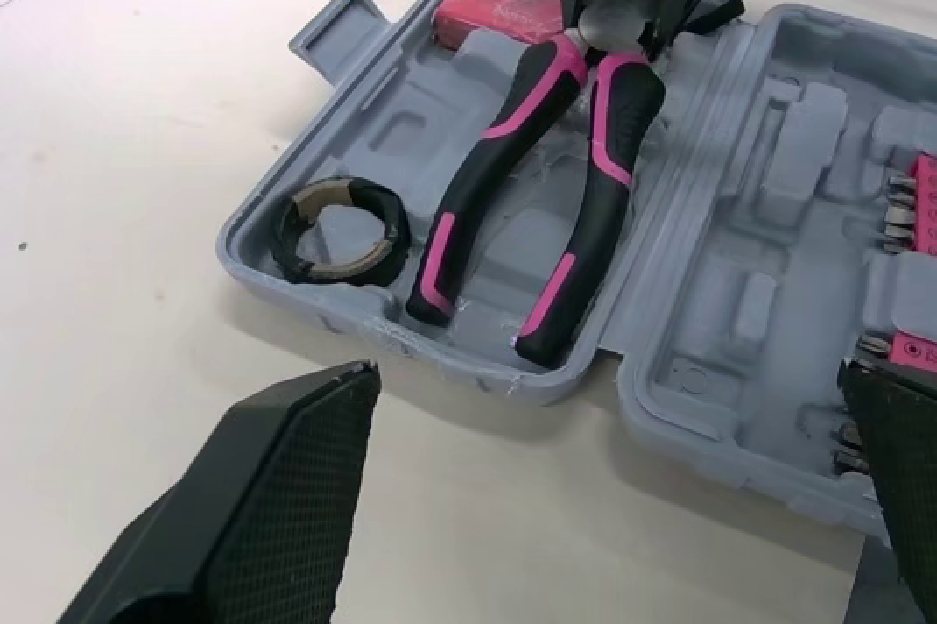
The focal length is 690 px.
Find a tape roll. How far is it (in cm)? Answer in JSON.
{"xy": [293, 241], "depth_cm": 21.3}
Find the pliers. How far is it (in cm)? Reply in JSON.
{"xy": [596, 169], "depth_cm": 20.7}
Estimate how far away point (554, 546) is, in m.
0.170
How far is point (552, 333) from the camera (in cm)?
18.8
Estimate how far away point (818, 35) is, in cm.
26.3
